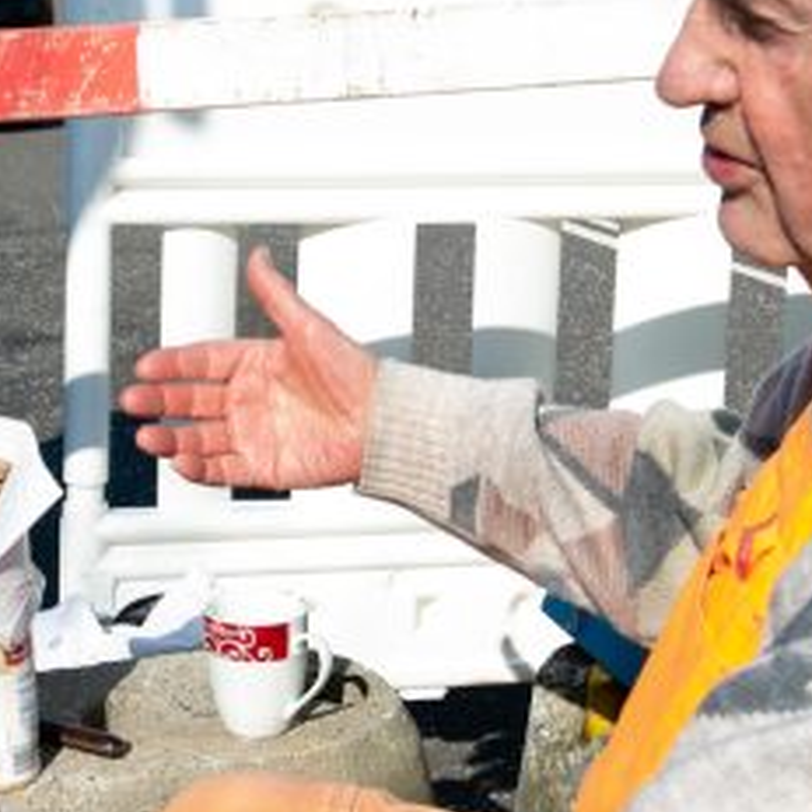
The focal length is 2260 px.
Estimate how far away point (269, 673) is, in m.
2.764
